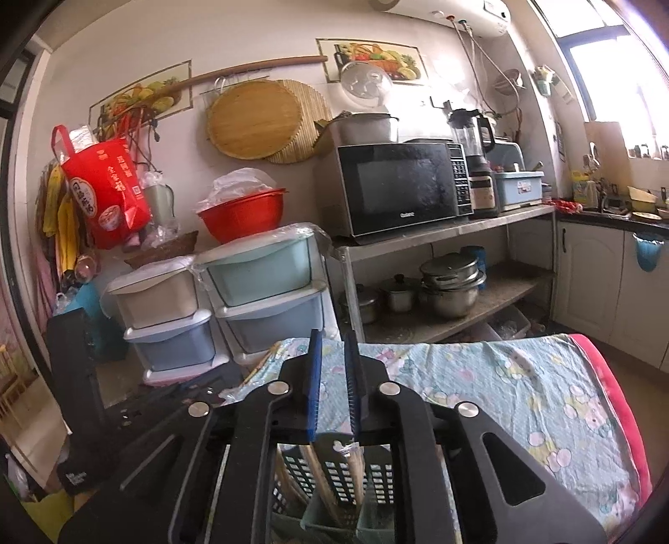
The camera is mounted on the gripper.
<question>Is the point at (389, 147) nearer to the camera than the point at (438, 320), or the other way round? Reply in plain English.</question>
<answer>Out of the point at (438, 320) and the point at (389, 147), closest to the camera is the point at (389, 147).</answer>
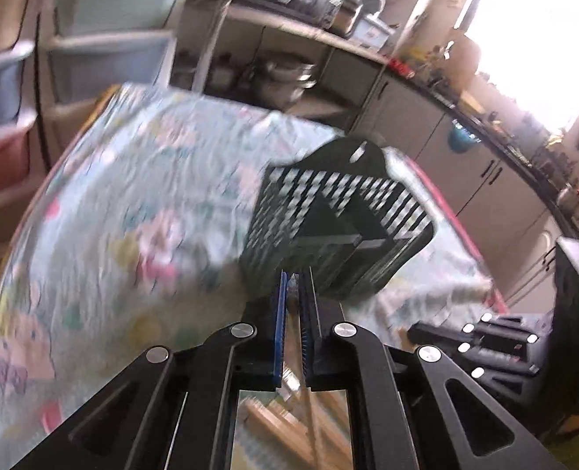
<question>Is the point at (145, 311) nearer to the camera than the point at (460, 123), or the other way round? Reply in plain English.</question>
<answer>Out of the point at (460, 123) and the point at (145, 311), closest to the camera is the point at (145, 311).</answer>
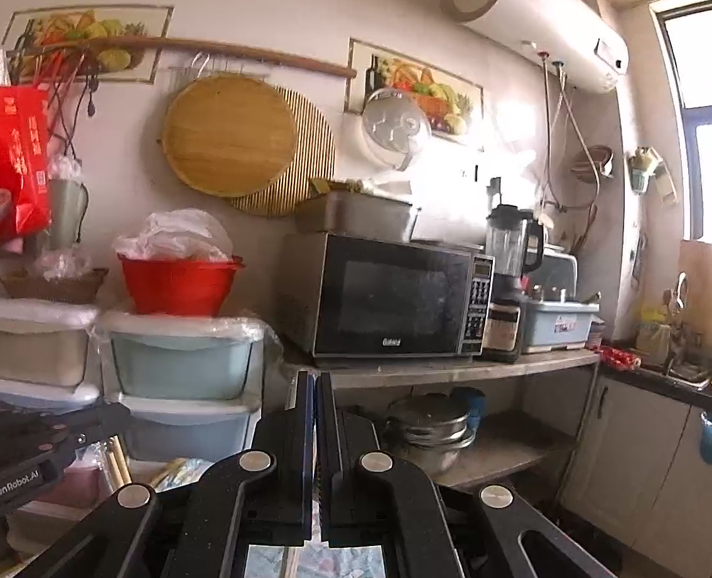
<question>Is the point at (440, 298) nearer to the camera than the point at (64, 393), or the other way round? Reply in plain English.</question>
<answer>Out of the point at (64, 393) and the point at (440, 298), closest to the camera is the point at (64, 393).</answer>
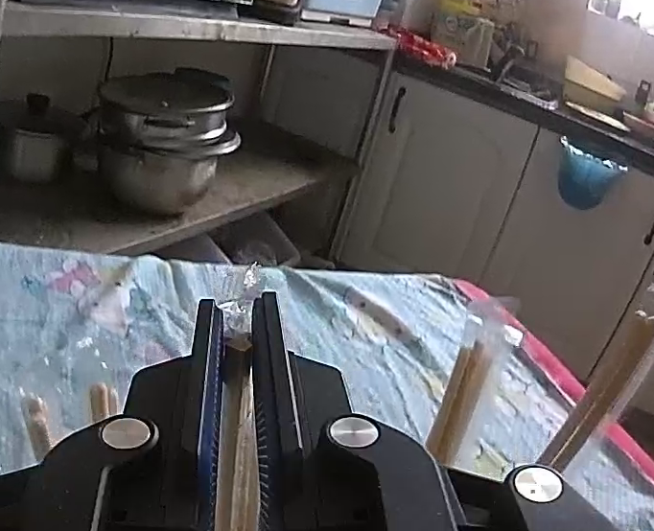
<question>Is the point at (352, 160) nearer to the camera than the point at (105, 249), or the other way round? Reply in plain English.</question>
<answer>Out of the point at (105, 249) and the point at (352, 160), closest to the camera is the point at (105, 249).</answer>
